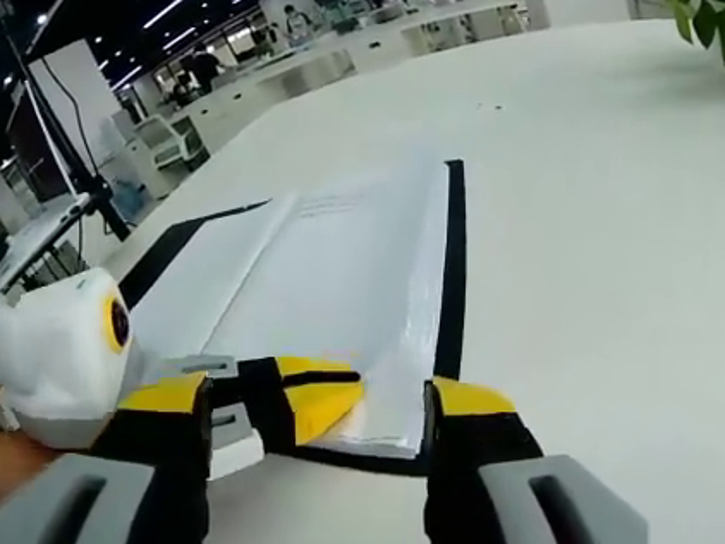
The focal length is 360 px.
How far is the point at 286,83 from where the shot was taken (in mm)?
2717

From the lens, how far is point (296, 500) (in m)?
0.169

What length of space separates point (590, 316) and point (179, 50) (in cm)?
637.1

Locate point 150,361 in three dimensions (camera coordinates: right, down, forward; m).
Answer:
(-0.123, 0.057, 0.185)

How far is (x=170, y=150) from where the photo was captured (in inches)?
111.90

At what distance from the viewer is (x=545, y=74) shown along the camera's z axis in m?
0.495

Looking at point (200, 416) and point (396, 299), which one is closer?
point (200, 416)

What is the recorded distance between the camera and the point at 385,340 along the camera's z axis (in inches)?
8.78

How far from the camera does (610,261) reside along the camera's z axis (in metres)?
0.209

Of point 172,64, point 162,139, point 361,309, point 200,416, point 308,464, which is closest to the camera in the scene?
point 200,416

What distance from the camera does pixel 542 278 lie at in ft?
0.743

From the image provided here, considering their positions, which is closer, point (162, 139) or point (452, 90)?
point (452, 90)

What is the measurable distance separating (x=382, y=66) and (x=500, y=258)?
2271 millimetres

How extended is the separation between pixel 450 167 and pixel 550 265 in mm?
183

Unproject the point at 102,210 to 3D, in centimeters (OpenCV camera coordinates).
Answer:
(-56.7, -12.3, 63.7)

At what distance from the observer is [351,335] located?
9.34 inches

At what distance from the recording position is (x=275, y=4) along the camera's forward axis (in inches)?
182.39

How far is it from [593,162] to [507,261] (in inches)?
6.25

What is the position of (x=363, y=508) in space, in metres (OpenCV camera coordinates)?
(0.005, 0.122, 0.157)

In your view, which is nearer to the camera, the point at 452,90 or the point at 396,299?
the point at 396,299

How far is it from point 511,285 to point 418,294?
2.55 inches

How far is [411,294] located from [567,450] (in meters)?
0.147

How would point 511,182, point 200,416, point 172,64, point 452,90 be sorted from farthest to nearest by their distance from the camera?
point 172,64 → point 452,90 → point 511,182 → point 200,416
